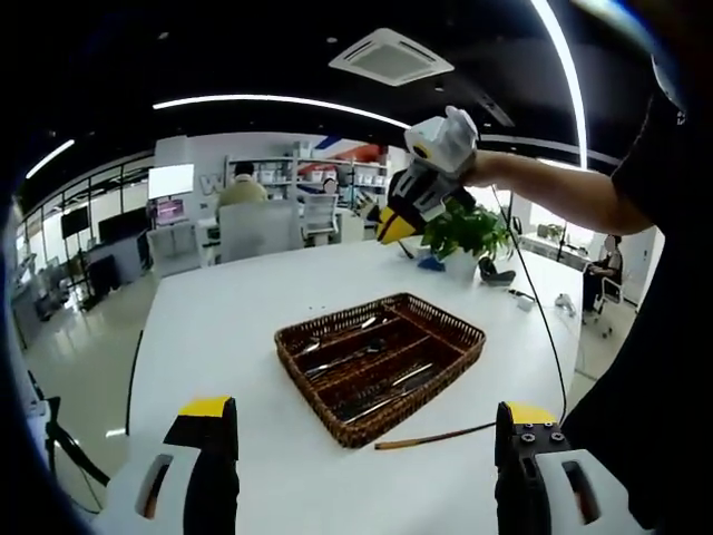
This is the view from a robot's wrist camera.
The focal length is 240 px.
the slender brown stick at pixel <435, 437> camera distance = 28.0 centimetres
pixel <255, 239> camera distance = 114.1 centimetres
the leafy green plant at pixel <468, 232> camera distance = 76.2 centimetres
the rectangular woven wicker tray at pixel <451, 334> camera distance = 50.5 centimetres
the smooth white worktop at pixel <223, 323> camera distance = 49.9 centimetres
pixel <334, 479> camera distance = 21.6 centimetres
